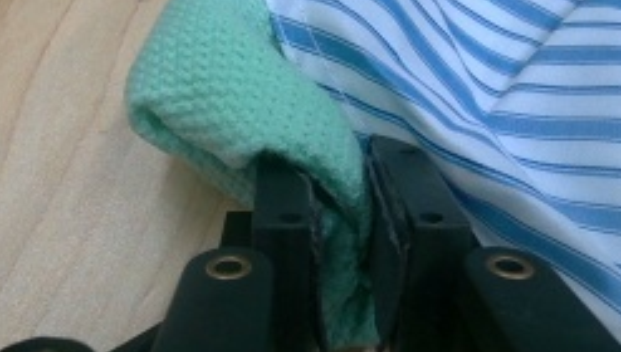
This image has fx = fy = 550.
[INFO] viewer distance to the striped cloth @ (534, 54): 4.8 inches
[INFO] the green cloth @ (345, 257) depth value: 3.6 inches
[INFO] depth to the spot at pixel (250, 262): 2.9 inches
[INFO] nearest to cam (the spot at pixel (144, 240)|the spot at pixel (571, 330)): the spot at pixel (571, 330)
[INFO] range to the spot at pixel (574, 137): 4.2 inches
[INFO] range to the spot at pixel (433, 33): 4.5 inches
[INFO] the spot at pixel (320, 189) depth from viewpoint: 3.6 inches
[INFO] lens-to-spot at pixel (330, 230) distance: 3.6 inches
